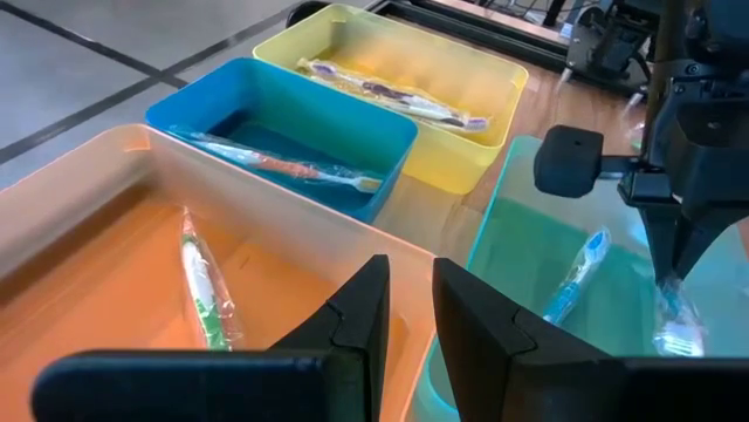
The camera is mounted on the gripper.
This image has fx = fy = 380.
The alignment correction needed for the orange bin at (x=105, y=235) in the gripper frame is 0.215 metres to the left and 0.056 metres down.
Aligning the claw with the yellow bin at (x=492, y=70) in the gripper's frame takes 0.133 metres to the right and 0.063 metres up.
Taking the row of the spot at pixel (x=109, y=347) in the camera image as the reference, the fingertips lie above it.
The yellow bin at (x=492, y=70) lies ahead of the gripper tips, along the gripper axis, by 0.410 metres.
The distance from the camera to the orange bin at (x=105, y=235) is 0.283 metres.
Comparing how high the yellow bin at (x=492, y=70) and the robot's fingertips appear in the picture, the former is higher.
